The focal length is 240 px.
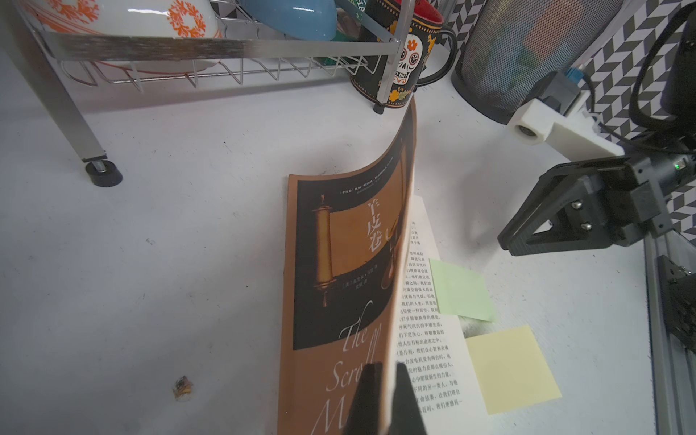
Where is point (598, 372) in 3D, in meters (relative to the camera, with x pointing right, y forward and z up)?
(0.250, 0.254, -0.143)

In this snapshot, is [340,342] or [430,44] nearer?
[340,342]

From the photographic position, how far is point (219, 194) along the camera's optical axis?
0.682 ft

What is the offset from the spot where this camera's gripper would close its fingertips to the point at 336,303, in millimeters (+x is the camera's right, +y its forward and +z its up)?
(-15, 69, 1)

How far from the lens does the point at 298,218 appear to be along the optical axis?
0.216 m

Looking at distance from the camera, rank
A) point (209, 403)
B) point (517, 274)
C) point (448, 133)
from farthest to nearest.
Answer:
point (448, 133) → point (517, 274) → point (209, 403)

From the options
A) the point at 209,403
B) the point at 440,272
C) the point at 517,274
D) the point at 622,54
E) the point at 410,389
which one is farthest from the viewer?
the point at 622,54

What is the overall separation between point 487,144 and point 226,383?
1.572ft

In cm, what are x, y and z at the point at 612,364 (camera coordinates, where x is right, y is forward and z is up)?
(27.8, 26.6, -14.3)

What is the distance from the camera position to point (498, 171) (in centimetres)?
40.0

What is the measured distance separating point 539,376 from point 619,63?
626mm

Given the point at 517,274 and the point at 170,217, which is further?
the point at 517,274

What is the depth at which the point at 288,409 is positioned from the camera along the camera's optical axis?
14.6 cm

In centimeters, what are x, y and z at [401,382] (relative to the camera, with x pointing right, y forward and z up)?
(1.3, 7.6, -4.6)

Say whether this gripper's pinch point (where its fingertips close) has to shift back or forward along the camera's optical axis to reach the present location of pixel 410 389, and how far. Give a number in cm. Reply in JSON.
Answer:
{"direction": "back", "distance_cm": 2.1}

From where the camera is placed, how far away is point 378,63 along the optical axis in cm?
32.3

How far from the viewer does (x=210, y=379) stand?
0.476ft

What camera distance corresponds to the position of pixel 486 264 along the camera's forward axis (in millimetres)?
276

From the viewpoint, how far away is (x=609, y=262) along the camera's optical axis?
1.221 feet

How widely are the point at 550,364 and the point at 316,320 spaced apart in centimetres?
23.5

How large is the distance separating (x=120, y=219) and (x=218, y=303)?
91 millimetres

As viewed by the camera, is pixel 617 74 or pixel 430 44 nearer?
pixel 430 44

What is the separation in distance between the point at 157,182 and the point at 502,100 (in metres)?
0.545

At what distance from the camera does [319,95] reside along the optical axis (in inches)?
13.12

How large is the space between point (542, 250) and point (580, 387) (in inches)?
5.25

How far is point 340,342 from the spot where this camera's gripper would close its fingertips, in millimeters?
57

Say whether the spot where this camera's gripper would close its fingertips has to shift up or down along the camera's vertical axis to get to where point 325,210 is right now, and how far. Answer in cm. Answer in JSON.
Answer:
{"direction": "up", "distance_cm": 6.3}
